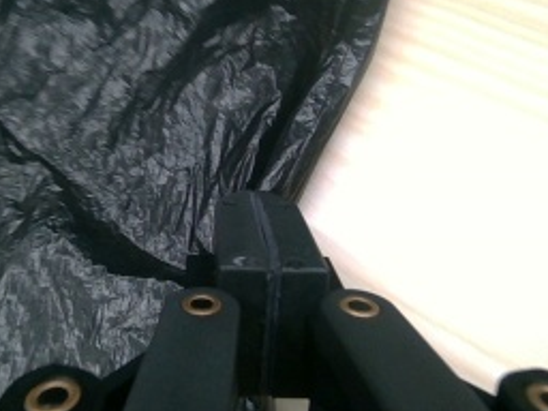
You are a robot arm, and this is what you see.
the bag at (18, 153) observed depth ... 13 centimetres
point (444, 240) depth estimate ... 13 centimetres
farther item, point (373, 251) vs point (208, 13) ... point (208, 13)
